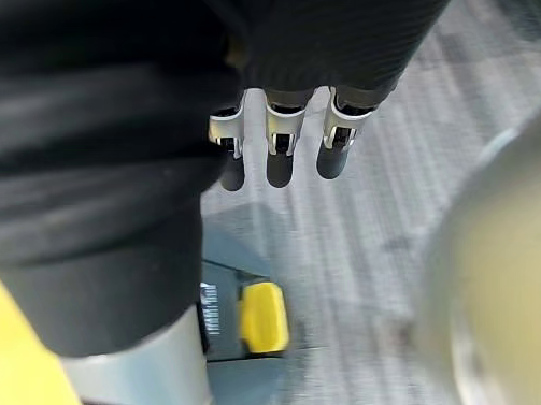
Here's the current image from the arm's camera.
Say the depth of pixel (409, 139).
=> approximately 25.7 in
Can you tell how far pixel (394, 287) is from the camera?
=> approximately 22.6 in
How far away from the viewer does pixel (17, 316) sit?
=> approximately 11.8 in
